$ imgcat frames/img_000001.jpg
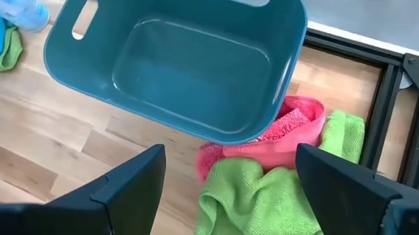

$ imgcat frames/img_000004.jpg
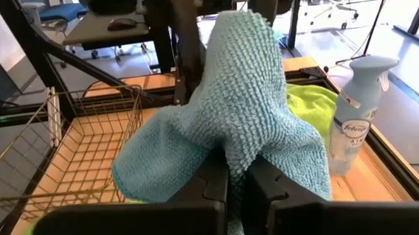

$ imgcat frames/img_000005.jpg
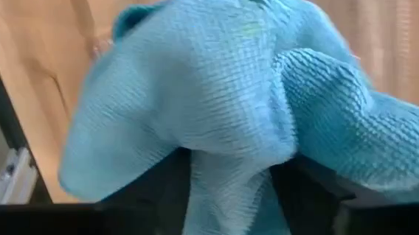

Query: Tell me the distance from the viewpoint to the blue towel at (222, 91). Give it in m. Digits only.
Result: 0.075
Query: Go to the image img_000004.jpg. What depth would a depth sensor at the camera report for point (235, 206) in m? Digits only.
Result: 0.087
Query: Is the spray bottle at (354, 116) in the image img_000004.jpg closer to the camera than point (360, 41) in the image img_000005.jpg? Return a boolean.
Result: False
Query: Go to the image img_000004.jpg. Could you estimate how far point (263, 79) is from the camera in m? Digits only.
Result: 0.084
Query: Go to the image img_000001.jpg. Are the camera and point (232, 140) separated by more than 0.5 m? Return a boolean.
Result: False
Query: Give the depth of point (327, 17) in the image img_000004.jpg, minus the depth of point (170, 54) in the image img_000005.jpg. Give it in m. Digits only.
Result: 3.118
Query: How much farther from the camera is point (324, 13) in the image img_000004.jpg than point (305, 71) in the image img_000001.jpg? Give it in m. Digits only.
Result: 2.856
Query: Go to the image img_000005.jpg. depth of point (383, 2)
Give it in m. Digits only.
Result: 0.136
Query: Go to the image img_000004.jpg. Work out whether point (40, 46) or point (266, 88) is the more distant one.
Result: point (40, 46)
